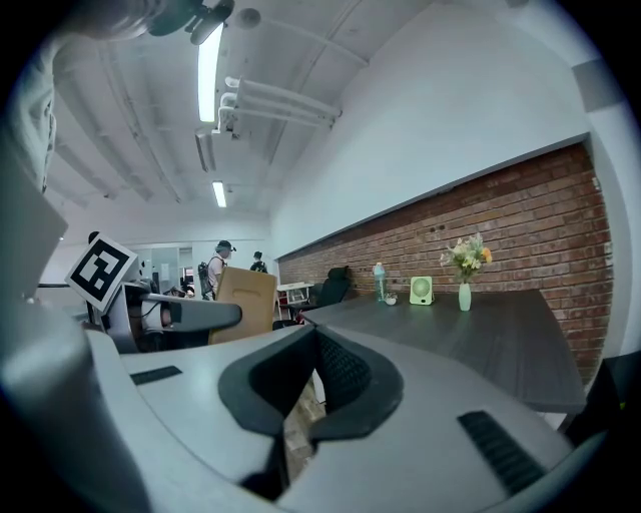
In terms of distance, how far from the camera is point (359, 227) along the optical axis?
1.60 meters

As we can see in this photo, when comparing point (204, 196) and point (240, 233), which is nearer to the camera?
point (204, 196)

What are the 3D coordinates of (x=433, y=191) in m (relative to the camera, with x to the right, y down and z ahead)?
(0.737, -0.395, 0.806)

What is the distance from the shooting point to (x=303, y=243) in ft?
8.50

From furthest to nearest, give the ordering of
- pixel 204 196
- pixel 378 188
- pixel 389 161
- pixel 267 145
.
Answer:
pixel 204 196, pixel 267 145, pixel 378 188, pixel 389 161

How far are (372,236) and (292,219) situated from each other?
196.4cm

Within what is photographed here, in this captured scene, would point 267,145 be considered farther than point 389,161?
Yes

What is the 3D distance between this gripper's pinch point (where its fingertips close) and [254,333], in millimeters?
111

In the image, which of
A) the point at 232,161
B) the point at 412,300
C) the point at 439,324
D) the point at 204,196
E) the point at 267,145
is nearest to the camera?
the point at 439,324

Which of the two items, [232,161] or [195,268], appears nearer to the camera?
[232,161]

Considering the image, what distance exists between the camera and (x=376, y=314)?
0.78 meters

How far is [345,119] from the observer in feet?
4.58

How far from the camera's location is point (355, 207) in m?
1.43

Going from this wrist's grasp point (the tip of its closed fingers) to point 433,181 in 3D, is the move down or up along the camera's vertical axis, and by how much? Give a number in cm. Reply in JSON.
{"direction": "up", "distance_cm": 50.0}

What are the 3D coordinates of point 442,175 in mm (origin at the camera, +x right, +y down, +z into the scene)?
(746, -468, 711)

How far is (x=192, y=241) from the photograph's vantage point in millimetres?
3818

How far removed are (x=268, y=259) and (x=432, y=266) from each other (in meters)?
4.60

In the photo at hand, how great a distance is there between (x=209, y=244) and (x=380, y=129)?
5.00 meters

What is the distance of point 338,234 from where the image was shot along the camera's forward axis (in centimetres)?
195.1

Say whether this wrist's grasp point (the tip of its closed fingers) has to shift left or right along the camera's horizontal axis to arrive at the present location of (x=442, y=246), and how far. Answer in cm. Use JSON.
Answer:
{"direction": "right", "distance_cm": 84.5}

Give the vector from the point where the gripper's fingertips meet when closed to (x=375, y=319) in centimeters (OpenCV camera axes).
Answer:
(29.0, 28.7, 60.1)

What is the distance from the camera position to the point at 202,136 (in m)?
1.40

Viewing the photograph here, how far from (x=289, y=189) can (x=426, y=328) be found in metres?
3.28

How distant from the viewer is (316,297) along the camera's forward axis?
7.822 ft

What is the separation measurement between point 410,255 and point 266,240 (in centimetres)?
449.2

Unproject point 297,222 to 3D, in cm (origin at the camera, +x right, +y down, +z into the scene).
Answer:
(-40.8, -55.8, 278.3)

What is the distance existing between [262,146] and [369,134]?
2048mm
